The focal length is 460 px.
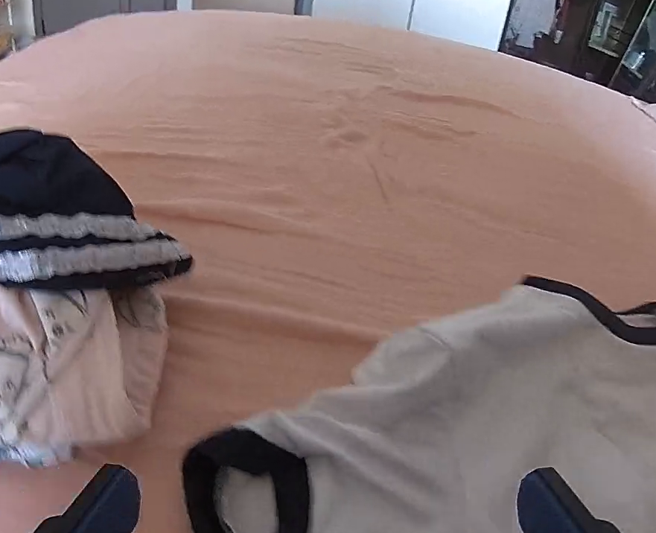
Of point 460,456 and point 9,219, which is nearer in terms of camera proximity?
point 9,219

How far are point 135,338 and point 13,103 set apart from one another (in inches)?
20.83

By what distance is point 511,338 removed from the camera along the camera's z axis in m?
0.212

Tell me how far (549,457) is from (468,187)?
11.27 inches

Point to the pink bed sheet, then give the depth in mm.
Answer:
[334, 184], 383 mm

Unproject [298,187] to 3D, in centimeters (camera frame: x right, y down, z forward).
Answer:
(-2.4, -6.6, 37.3)

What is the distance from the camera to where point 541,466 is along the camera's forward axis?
7.00 inches

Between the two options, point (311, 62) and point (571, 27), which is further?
point (571, 27)

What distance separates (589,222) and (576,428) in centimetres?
29.1

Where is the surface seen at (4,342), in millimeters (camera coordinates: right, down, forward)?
(-124, 24, 142)

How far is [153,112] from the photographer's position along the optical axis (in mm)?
471

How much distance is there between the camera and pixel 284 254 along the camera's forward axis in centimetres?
30.4

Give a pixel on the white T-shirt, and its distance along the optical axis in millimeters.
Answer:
(558,415), 197 millimeters

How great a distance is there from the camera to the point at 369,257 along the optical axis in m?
0.315

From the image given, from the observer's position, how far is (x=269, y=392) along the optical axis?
218mm

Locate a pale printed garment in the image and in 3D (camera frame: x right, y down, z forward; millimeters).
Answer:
[36, 377], at (-112, 39, 147)

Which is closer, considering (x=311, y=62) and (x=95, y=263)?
(x=95, y=263)

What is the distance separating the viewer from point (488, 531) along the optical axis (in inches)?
6.17

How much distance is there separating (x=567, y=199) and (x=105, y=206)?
43.9 centimetres

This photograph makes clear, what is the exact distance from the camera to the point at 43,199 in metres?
0.164
